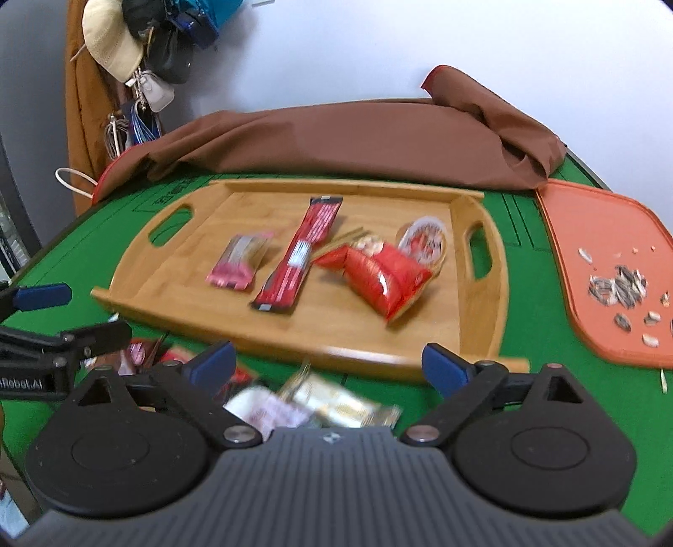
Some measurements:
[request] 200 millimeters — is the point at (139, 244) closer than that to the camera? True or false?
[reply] false
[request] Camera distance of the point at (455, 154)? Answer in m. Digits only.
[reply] 0.426
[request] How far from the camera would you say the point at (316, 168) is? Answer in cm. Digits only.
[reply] 46.2
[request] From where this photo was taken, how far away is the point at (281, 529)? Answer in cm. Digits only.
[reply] 3.3
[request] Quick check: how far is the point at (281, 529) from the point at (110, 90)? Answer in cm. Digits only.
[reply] 118.1
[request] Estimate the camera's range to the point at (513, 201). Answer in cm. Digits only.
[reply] 38.1
